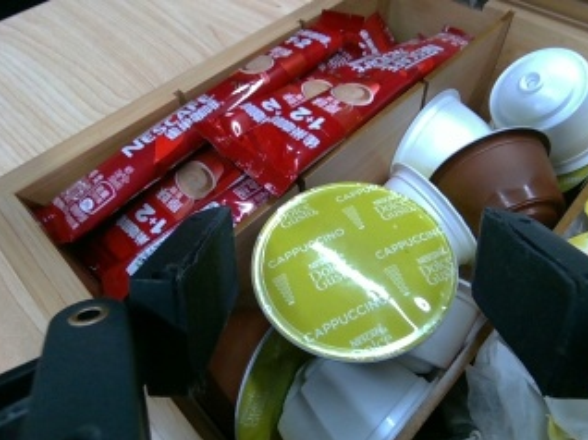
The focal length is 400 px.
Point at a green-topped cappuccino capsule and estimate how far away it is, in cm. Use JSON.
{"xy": [354, 263], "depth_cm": 10.3}
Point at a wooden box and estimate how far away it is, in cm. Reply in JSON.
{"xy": [513, 30], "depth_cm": 18.8}
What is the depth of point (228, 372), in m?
0.116
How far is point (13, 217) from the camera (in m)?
0.127
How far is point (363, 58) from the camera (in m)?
0.186
